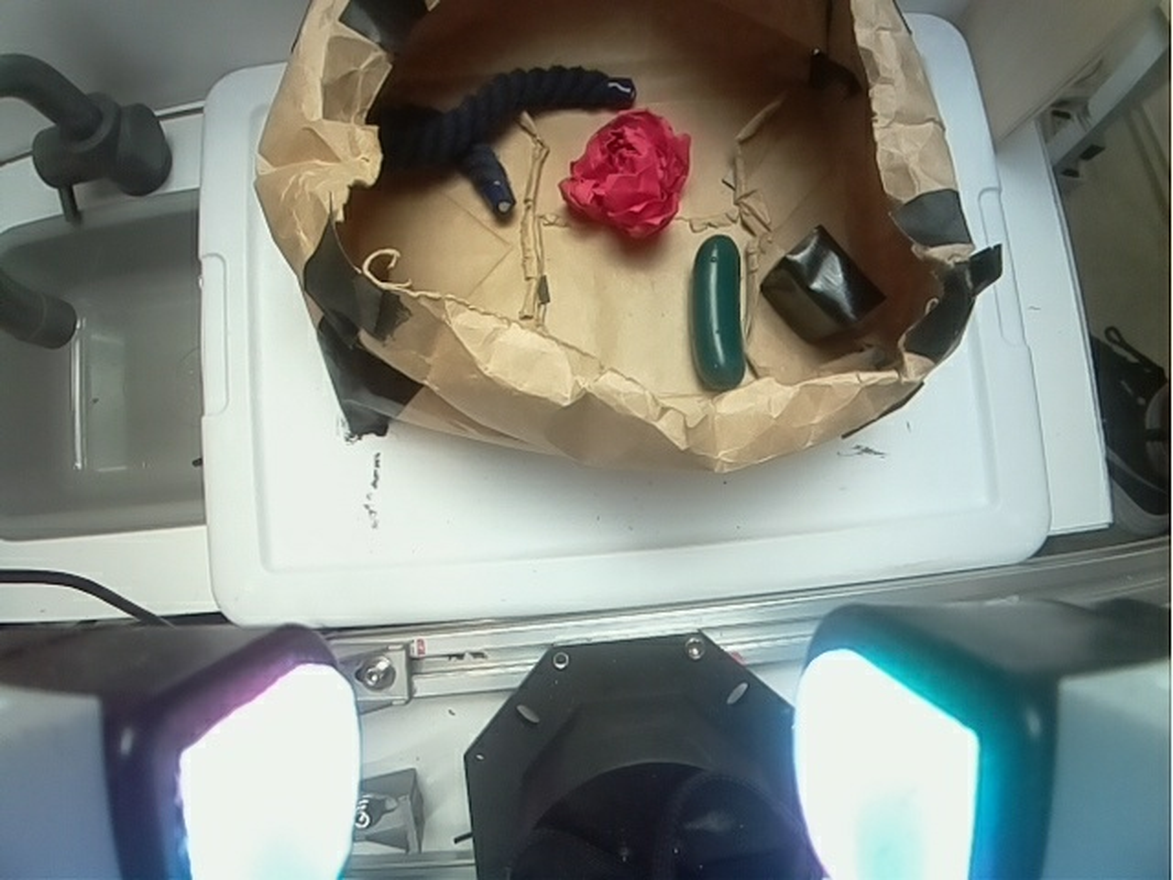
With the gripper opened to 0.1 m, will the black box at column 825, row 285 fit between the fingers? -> Yes
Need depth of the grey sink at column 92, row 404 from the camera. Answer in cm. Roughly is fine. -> About 33 cm
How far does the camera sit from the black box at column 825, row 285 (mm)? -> About 249 mm
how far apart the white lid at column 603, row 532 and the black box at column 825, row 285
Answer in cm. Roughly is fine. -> About 15 cm
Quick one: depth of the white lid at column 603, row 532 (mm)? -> About 291 mm
